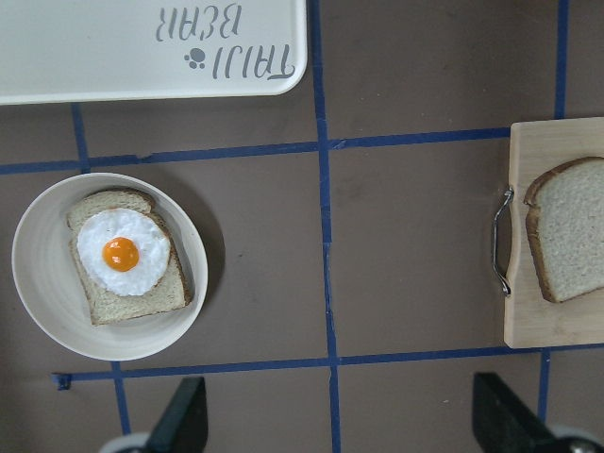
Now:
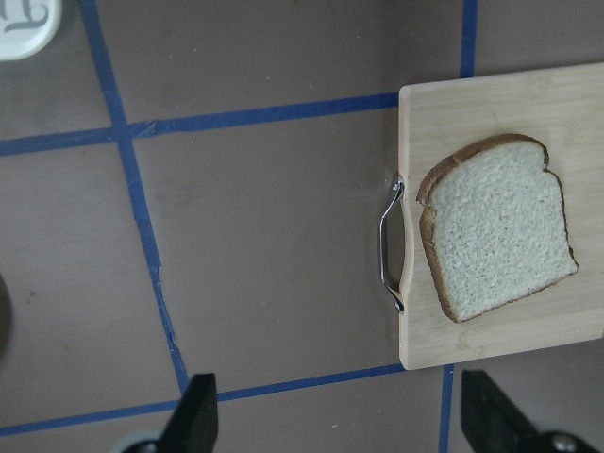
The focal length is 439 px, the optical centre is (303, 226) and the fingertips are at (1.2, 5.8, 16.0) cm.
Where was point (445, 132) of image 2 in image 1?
[545, 153]
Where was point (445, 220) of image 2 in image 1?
[546, 216]
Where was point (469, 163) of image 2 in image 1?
[564, 174]
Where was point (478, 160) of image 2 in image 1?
[570, 172]
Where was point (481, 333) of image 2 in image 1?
[574, 320]
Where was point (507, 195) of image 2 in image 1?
[593, 200]
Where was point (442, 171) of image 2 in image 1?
[544, 179]
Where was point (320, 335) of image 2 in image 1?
[441, 313]
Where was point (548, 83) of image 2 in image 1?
out of view
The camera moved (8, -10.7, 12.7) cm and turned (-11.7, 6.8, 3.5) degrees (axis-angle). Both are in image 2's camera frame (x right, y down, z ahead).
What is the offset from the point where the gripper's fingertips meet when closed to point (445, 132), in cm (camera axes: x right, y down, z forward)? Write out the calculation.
Match in image 1: (545, 153)
Lens distortion: small
Without the rotation = (545, 153) rotated by (11.7, -6.8, -3.5) degrees = (485, 50)
Disparity in y = 50 − 132 = -82 px
Pixels from centre = 50 − 226 = -176 px
Depth = (focal length × move down − pixels from centre × move ahead) / disparity = (439 × (-10.7) − (-176) × 12.7) / (-82) = (-4697.3 − (-2235.2)) / (-82) = -2462.1 / (-82) = 30.0 cm
Right of the camera = (x − centre x) × depth / focal length = (445 − 303) × 30.0 / 439 = 9.7 cm
Down from the camera = (y − centre y) × depth / focal length = (132 − 226) × 30.0 / 439 = -6.4 cm
Offset = (right, down, depth) − fingertips = (9.7, -6.4, 30.0) − (1.2, 5.8, 16.0) = (8.5, -12.2, 14.0) cm
Between the fingers? no
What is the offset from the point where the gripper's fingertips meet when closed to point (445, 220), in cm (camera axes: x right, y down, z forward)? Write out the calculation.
Match in image 1: (546, 216)
Lens distortion: small
Without the rotation = (546, 216) rotated by (11.7, -6.8, -3.5) degrees = (484, 115)
Disparity in y = 115 − 220 = -105 px
Pixels from centre = 115 − 226 = -111 px
Depth = (focal length × move down − pixels from centre × move ahead) / disparity = (439 × (-10.7) − (-111) × 12.7) / (-105) = (-4697.3 − (-1409.7)) / (-105) = -3287.6 / (-105) = 31.3 cm
Right of the camera = (x − centre x) × depth / focal length = (445 − 303) × 31.3 / 439 = 10.1 cm
Down from the camera = (y − centre y) × depth / focal length = (220 − 226) × 31.3 / 439 = -0.4 cm
Offset = (right, down, depth) − fingertips = (10.1, -0.4, 31.3) − (1.2, 5.8, 16.0) = (8.9, -6.2, 15.3) cm
Between the fingers? no
